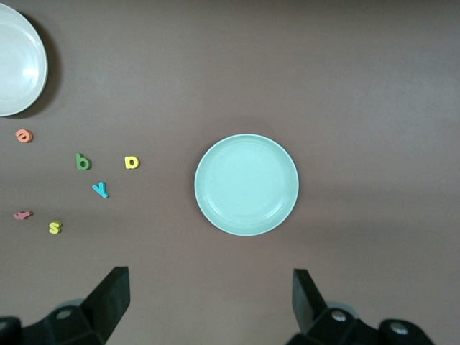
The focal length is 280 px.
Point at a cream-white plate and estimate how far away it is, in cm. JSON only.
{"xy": [14, 60], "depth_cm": 51.9}
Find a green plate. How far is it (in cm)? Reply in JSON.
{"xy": [246, 184], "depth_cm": 55.0}
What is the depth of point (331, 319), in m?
0.102
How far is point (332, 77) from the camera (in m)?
0.519
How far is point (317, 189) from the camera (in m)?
0.553
